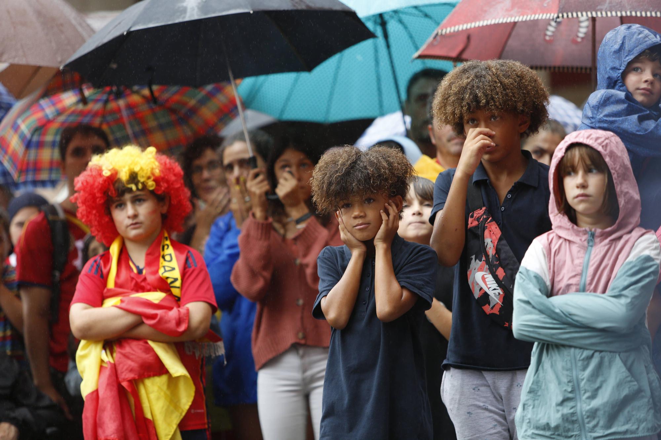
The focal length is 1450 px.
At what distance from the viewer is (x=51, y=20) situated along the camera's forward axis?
9773 mm

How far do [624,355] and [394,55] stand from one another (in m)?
5.48

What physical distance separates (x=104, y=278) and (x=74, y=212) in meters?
2.74

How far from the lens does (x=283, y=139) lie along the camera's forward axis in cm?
941

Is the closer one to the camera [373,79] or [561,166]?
[561,166]

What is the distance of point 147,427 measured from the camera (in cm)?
715

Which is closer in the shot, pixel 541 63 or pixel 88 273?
pixel 88 273

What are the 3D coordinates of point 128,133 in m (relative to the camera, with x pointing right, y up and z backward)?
(-1.52, 0.66, -10.95)

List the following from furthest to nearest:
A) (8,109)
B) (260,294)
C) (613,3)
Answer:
(8,109)
(260,294)
(613,3)

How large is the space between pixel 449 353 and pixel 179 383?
1980 millimetres

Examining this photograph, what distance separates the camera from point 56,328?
31.9ft

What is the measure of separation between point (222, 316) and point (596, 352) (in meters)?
4.98

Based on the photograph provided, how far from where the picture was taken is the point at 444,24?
25.2 ft

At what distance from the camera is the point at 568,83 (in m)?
11.9

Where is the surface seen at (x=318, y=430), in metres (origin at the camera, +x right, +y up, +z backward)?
(-0.07, -1.14, -7.87)

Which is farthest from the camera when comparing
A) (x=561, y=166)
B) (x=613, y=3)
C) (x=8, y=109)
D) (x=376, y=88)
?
(x=8, y=109)

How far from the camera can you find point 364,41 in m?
9.33

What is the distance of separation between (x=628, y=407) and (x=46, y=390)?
5575mm

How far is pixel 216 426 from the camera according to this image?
964cm

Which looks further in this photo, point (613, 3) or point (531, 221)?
point (613, 3)

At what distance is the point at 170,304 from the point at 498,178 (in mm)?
2223

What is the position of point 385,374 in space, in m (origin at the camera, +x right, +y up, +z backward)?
(0.21, -0.58, -5.41)

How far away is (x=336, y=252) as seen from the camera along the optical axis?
6.01m
